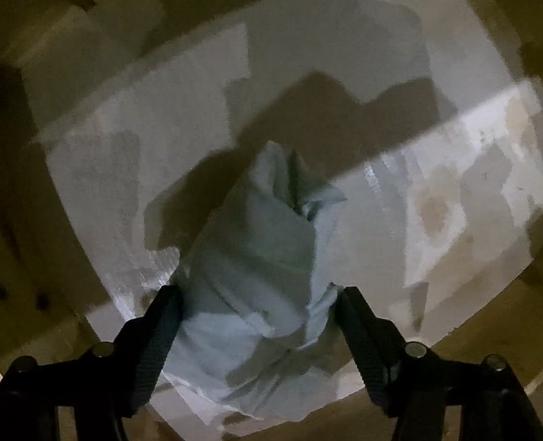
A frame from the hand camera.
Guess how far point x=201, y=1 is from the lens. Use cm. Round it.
about 12 cm

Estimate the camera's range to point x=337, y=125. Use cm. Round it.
about 13 cm

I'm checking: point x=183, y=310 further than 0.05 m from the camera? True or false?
true

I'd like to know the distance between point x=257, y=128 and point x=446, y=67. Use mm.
about 113 mm

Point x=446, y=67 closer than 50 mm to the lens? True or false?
false

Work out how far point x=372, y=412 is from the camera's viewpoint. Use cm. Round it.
about 15 cm

